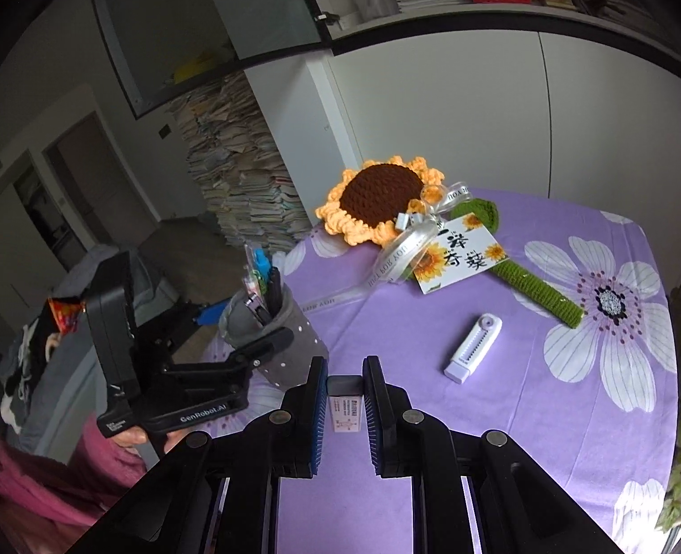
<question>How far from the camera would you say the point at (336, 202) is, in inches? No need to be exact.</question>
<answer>about 17 in</answer>
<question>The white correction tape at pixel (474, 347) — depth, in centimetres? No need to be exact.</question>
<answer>about 23 cm</answer>
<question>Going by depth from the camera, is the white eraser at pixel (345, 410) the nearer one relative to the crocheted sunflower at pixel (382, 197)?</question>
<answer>yep</answer>
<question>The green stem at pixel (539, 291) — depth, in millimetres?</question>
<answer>about 236 mm</answer>
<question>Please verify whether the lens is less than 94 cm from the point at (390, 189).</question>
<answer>yep</answer>
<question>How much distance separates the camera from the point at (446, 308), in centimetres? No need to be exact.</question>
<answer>about 29 cm</answer>
